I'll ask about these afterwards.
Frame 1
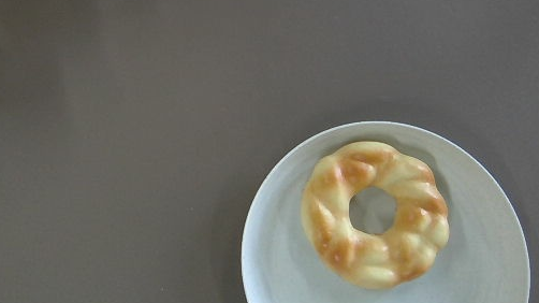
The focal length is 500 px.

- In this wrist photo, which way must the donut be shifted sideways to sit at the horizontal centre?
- Left.
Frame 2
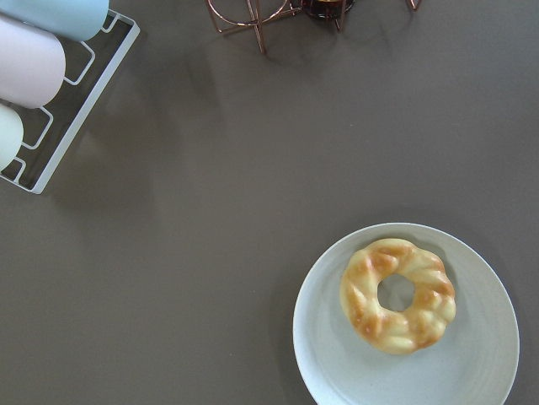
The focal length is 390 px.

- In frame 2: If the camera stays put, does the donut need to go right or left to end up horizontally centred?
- Left.
